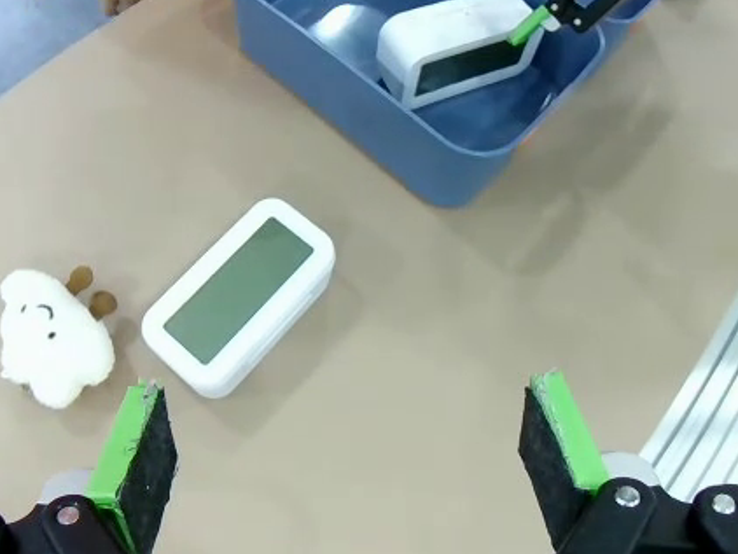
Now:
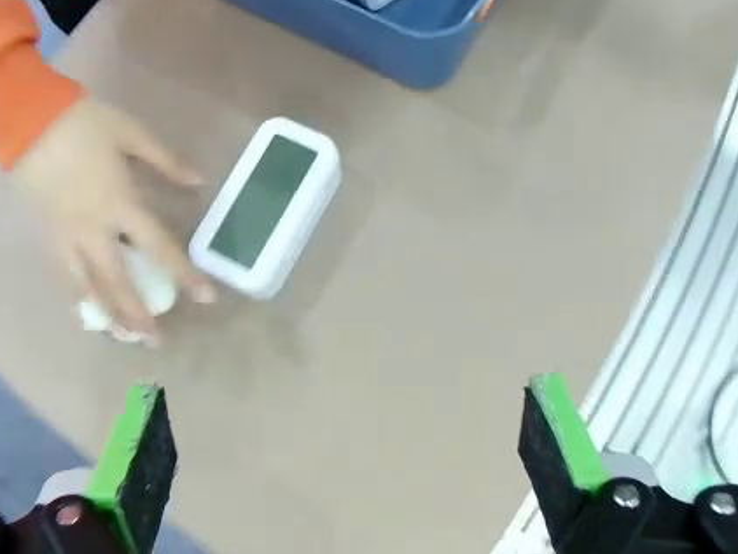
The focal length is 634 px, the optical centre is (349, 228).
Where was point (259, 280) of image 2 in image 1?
[213, 376]
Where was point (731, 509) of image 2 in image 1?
on the gripper
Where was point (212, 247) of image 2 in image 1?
[168, 326]
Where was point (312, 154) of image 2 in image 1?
[308, 248]
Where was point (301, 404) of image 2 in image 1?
[229, 523]
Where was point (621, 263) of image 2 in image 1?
[607, 438]
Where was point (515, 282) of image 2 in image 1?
[492, 439]
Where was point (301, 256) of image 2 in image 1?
[265, 358]
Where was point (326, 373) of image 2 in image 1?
[264, 495]
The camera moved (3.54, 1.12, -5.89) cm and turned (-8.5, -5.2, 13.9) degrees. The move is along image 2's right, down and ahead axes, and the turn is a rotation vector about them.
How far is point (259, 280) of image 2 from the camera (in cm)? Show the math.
Same point in image 1: (213, 376)
Lens distortion: small
Without the rotation = (213, 376) rotated by (8.5, 5.2, -13.9) degrees = (301, 299)
Disparity in x = 301 − 259 = 42 px
Pixels from centre = 301 − 349 = -48 px
Depth = (focal length × move right − pixels from centre × move ahead) ÷ disparity = (634 × 3.54 − (-48) × (-5.89)) ÷ 42 = (2244.36 − 282.72) ÷ 42 = 1961.64 ÷ 42 = 46.7 cm
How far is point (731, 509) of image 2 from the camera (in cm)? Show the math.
Same point in image 1: it moves with the camera, so can't triangulate
Estimated depth ≈ 8.6 cm
